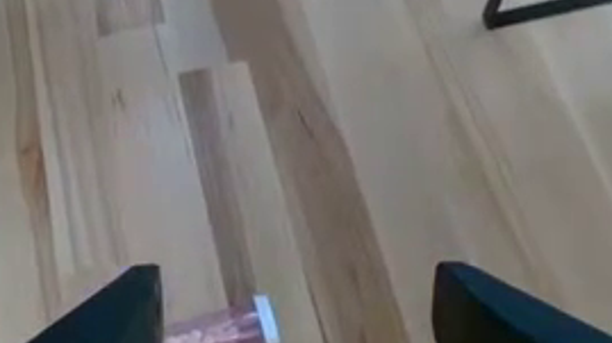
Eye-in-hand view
Measured from the camera, point column 460, row 298 is 97 mm away.
Of the two, point column 101, row 339 and point column 572, row 44, the one nearest the camera is point column 101, row 339.
From the viewpoint of this photo, point column 110, row 146 is 429 mm away.
